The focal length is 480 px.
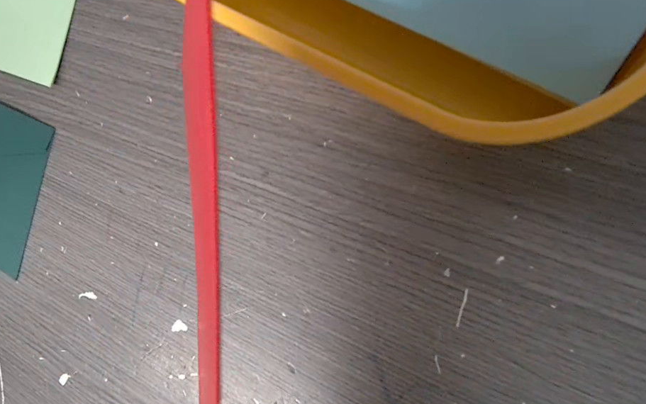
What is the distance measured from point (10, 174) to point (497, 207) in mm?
329

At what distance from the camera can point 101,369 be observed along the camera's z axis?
0.961 ft

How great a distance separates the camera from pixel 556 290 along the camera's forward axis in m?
0.217

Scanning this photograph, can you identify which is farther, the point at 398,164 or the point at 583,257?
the point at 398,164

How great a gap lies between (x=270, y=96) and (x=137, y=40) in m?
0.105

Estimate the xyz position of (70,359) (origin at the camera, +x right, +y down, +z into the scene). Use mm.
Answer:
(-180, 104, 303)

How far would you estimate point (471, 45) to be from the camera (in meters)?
0.208

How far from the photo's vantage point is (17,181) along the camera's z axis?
329mm

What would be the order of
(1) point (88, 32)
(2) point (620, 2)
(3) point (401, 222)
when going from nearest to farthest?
(2) point (620, 2) → (3) point (401, 222) → (1) point (88, 32)

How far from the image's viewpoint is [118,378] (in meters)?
0.288

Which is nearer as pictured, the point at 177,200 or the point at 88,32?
the point at 177,200

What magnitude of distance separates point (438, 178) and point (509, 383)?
0.090 meters

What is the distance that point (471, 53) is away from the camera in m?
0.209

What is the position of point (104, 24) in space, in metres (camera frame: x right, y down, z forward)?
(-0.146, -0.110, 0.312)

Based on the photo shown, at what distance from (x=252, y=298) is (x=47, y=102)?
20.9cm

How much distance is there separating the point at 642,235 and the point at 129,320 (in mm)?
265

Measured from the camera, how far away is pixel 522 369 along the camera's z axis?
8.59 inches

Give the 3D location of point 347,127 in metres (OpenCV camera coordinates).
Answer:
(0.009, -0.033, 0.253)

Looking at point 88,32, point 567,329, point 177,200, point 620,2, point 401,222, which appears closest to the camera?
point 620,2

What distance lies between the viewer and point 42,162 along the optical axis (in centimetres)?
32.1

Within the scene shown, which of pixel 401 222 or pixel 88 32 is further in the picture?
pixel 88 32

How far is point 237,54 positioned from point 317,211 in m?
0.096

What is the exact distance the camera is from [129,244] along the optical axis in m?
0.293
